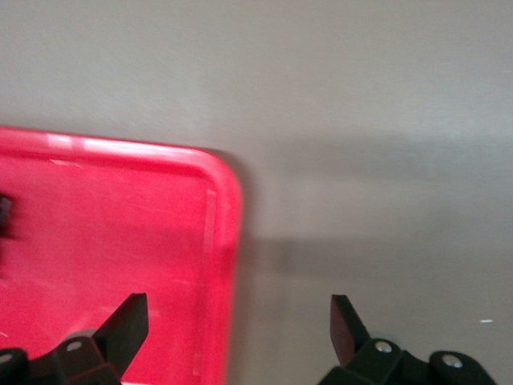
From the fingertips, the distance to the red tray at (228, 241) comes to 7 centimeters.
